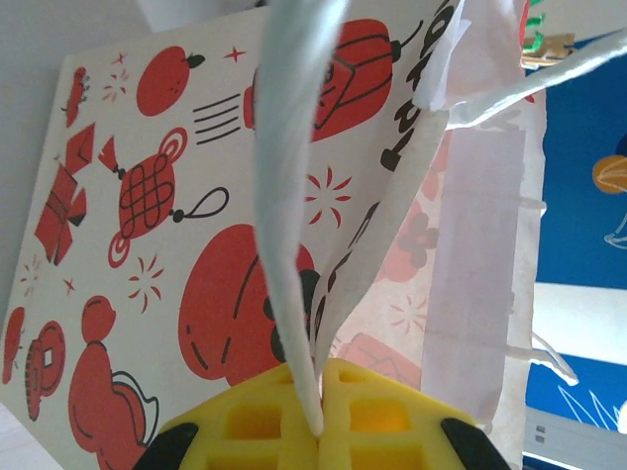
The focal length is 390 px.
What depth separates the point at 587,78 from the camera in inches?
25.45

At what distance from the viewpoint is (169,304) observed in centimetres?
15.0

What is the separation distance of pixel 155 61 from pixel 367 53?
0.12 metres

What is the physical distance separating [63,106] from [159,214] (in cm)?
13.1

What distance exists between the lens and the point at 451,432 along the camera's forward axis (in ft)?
0.20

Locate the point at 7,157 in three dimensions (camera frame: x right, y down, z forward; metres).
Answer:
(-0.187, -0.047, 0.235)

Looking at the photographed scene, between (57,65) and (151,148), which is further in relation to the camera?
(57,65)

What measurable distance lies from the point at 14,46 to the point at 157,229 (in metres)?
0.18

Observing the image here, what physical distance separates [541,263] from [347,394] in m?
0.75

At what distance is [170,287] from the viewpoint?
0.15 metres

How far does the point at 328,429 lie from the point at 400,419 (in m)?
0.02

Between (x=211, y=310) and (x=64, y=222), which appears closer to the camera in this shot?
(x=211, y=310)

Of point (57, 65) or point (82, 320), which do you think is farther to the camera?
point (57, 65)

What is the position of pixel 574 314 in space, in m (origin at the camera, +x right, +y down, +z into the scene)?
(0.455, 0.138, 0.673)

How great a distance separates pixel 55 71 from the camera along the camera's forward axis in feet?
0.83

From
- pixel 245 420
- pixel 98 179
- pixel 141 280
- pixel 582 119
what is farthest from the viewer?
pixel 582 119

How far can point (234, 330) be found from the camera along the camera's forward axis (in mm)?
132

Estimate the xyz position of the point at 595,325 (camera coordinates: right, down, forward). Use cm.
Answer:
(47.8, 15.3, 65.5)

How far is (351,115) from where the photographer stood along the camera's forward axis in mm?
126

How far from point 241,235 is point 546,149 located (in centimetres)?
72.1

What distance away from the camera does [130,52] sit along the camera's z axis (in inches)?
7.95

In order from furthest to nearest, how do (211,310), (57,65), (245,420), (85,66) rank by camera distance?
1. (57,65)
2. (85,66)
3. (211,310)
4. (245,420)

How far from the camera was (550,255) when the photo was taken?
69.2cm
